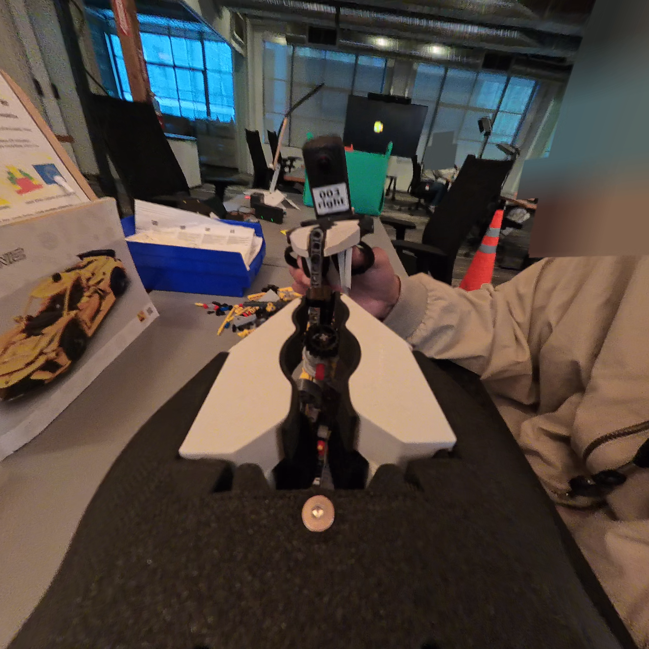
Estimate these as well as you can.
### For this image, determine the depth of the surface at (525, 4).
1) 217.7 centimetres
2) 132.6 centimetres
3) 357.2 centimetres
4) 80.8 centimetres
3

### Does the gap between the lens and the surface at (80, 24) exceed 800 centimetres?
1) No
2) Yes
1

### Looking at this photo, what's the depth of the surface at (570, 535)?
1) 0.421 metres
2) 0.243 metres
2

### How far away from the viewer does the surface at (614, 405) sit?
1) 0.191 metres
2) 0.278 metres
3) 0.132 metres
2

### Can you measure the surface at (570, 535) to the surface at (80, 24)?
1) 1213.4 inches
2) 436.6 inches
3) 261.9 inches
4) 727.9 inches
3

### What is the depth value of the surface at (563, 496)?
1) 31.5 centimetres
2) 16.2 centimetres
1

